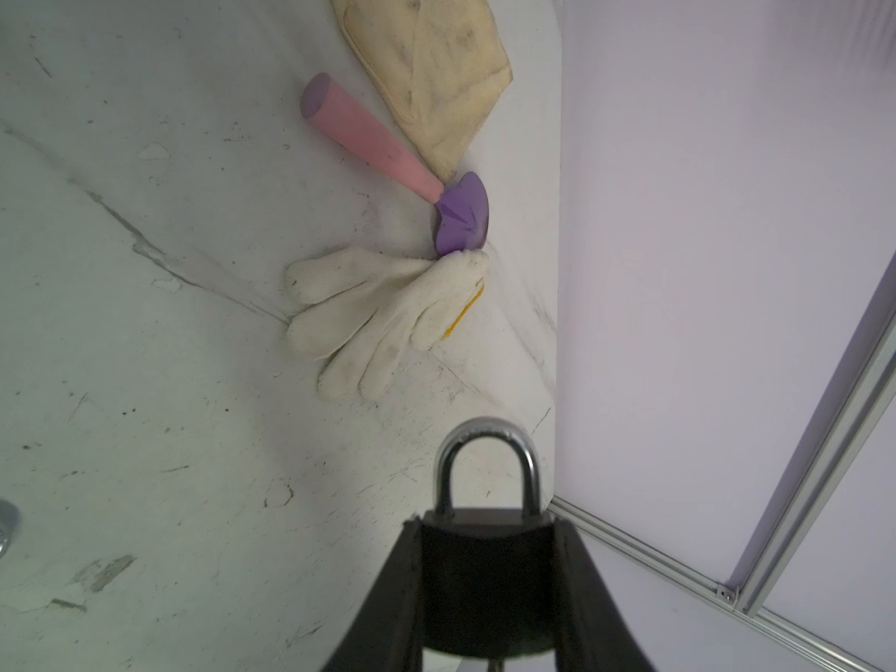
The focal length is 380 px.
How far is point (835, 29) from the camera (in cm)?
33.6
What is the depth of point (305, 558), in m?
0.297
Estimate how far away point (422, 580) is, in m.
0.086
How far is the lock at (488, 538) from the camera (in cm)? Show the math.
Physical size ~ 3.1 cm
Edge pixels: (421, 538), (553, 538)
Apparent size = 553 - 421 = 132 px
Distance from the camera = focal length * physical size / apparent size = 380 * 3.1 / 132 = 8.9 cm
